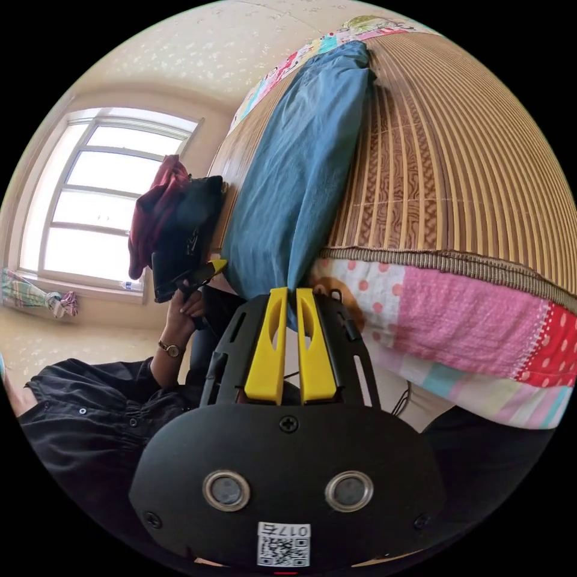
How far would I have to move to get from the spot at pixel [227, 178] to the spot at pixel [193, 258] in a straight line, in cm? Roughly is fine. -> 31
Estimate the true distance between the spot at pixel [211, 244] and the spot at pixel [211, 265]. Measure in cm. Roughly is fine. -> 20
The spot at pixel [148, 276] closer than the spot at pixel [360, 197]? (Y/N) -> N
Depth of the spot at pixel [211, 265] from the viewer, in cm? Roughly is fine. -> 30
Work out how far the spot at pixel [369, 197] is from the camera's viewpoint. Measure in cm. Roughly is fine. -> 12
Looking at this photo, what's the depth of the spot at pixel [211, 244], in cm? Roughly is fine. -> 46
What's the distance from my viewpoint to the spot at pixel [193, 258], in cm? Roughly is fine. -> 47
